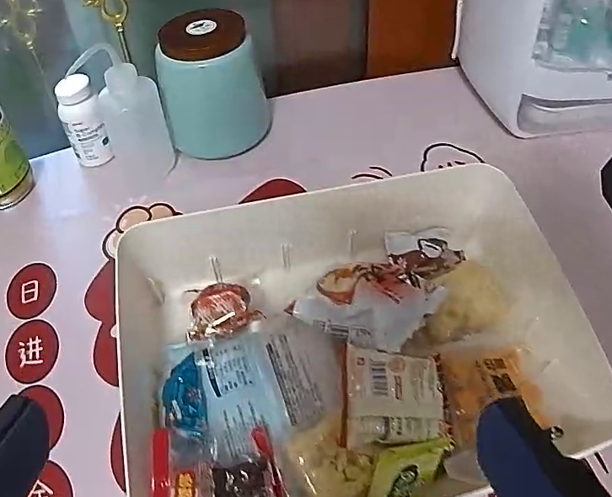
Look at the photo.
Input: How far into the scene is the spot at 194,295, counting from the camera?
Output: 0.433 meters
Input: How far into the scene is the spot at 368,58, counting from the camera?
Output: 0.639 meters
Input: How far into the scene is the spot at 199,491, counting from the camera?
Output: 0.288 meters
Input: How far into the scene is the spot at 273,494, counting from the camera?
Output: 0.300 meters
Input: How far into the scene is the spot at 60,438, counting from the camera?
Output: 0.357 meters
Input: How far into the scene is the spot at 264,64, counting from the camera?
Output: 0.629 meters
